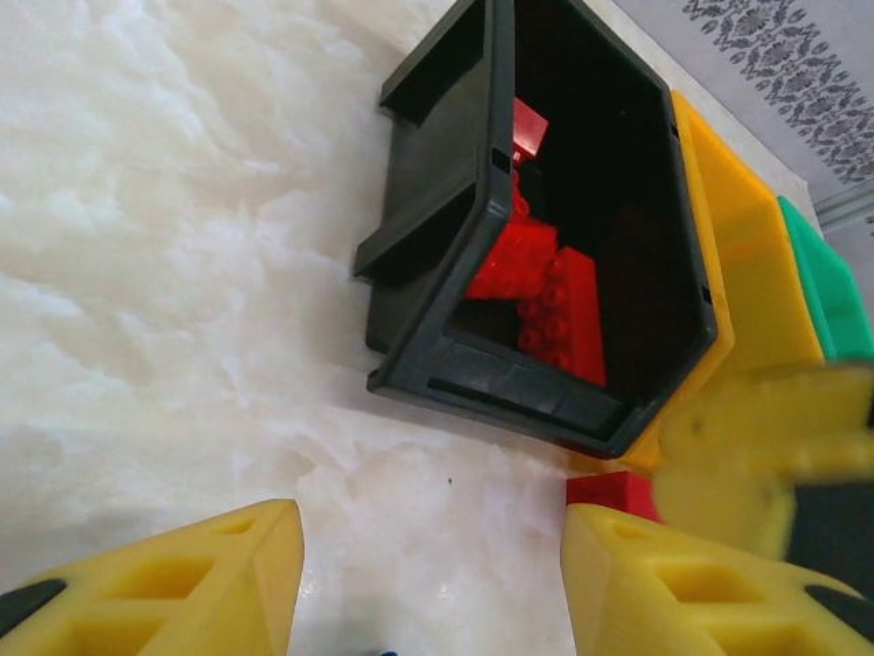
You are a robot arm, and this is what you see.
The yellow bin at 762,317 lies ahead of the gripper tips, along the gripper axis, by 0.21 m.
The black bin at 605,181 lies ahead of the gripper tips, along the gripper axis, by 0.20 m.
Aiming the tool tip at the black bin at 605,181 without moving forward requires 0.09 m right and 0.02 m up.
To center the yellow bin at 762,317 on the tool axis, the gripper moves 0.19 m right and 0.05 m down.
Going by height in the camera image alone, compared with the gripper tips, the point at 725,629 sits lower.
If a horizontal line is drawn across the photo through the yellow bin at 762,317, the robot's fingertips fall below it.
